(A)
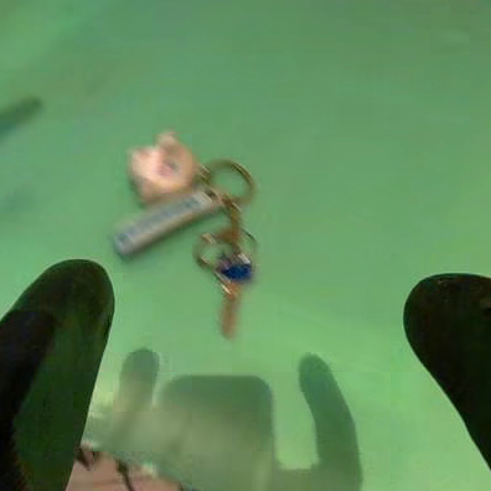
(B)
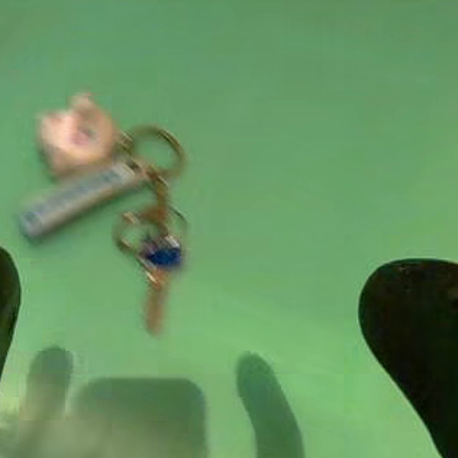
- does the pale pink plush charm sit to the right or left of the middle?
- Left.
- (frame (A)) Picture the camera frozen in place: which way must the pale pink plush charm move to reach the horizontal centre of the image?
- Right.
